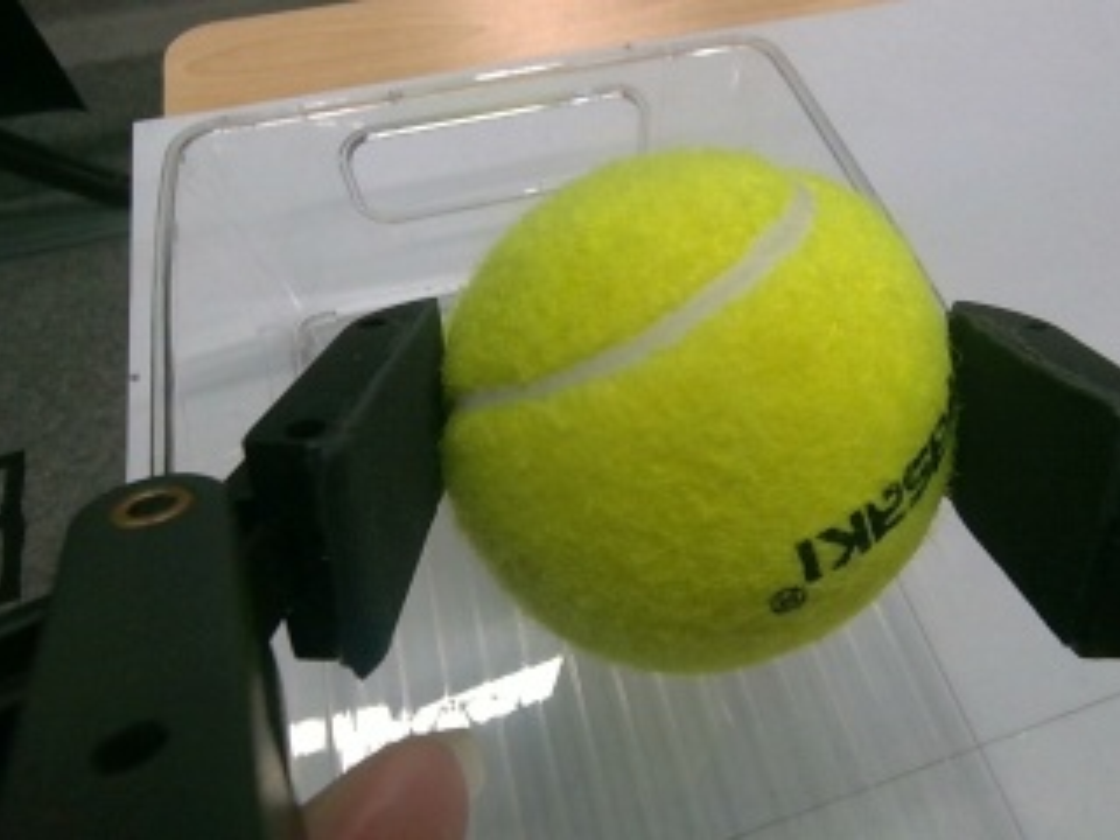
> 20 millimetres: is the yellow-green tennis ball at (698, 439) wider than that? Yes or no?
Yes
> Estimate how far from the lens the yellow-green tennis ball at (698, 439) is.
Estimated at 6.8 centimetres.
